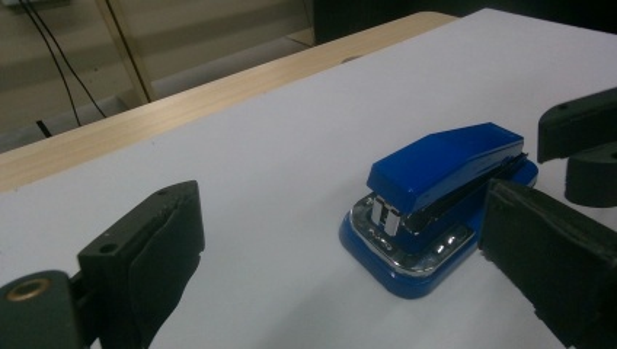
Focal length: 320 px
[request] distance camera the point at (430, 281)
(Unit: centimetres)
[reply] 14.9 cm
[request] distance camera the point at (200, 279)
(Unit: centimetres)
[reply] 16.2 cm
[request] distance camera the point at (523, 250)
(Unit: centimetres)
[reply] 7.6 cm
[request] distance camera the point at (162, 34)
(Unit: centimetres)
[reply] 122.5 cm
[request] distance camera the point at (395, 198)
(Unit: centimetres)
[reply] 13.1 cm
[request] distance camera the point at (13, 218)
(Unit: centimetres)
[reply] 19.5 cm
